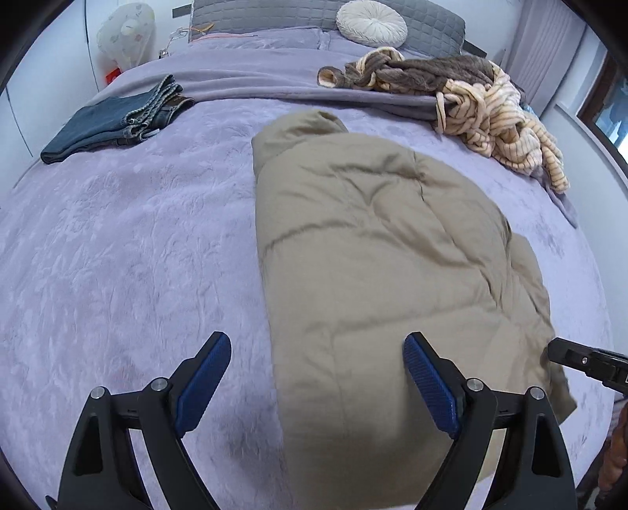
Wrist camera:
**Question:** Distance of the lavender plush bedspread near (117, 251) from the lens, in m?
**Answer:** 0.213

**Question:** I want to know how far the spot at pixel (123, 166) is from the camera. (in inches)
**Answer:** 10.8

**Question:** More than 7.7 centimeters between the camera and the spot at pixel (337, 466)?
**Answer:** yep

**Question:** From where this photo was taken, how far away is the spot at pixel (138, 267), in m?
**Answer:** 0.211

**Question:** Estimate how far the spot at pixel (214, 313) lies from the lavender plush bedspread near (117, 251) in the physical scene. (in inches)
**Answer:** 5.9

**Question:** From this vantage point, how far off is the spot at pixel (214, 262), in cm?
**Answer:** 23.5

